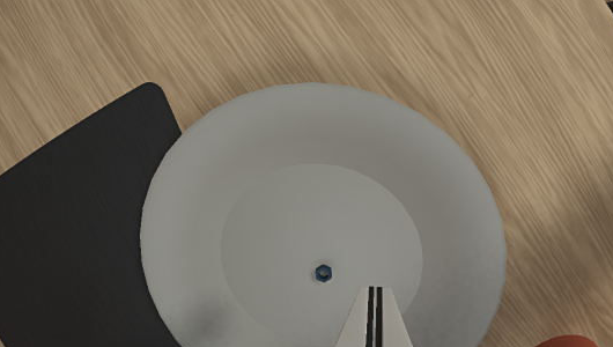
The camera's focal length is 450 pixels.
Quick one: depth of the spot at (44, 339)? Measure in mm.
350 mm.

From the plate near (305, 212), how far is the nut near (322, 277)? Measure in mm.
44 mm.

For this image, determine the depth of the plate near (305, 212). Measure in mm.
274 mm.

Which is the more faraway one, the spot at (602, 200) or the spot at (57, 204)?
The spot at (57, 204).

How far does the nut near (322, 277) lie from the point of view of this shot? Measure in mm.
281 mm.

How far back from the lens is the spot at (310, 155)? Measure in mm.
263 mm.

